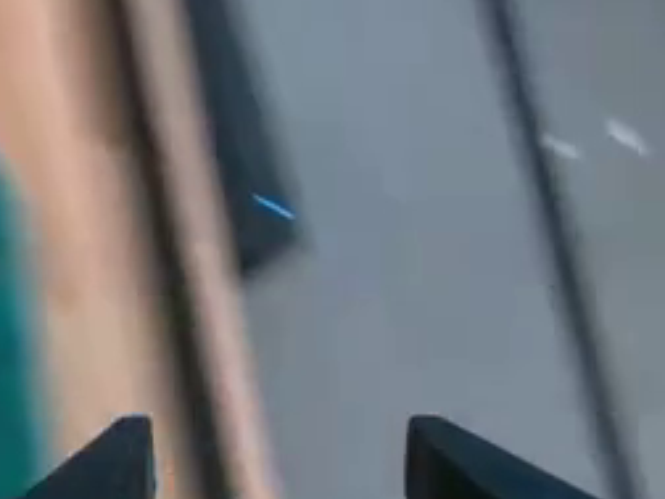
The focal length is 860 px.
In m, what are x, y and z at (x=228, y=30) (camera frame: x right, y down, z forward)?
(-0.109, -0.223, 0.880)

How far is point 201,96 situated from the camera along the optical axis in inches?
33.34

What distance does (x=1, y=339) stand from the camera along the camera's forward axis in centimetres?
33.8

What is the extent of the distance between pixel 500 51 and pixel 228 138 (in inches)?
38.65

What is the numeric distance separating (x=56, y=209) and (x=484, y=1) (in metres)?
1.434

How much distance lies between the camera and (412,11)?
162.9cm

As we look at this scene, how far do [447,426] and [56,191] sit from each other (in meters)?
0.352

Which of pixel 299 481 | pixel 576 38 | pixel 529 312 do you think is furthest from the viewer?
pixel 576 38

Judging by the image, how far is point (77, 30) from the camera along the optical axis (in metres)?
0.440

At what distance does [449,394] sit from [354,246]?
0.975 ft

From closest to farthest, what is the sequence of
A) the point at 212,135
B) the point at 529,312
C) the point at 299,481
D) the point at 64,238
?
the point at 64,238 < the point at 212,135 < the point at 299,481 < the point at 529,312

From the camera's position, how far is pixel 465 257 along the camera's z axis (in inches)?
61.30

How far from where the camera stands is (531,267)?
1618 millimetres

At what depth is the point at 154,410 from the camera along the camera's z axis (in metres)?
0.414

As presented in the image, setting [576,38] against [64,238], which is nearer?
[64,238]

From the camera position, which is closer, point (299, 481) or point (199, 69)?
point (199, 69)

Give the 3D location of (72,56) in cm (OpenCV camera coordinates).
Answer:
(-13.5, -10.0, 43.6)

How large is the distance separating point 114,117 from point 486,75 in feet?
4.331

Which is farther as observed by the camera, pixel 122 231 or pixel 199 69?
pixel 199 69

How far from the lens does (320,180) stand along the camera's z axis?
4.783ft

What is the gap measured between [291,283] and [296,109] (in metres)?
0.302

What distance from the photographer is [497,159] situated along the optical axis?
1.640 m

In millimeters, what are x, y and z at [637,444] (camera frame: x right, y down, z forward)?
(550, 360, 1640)
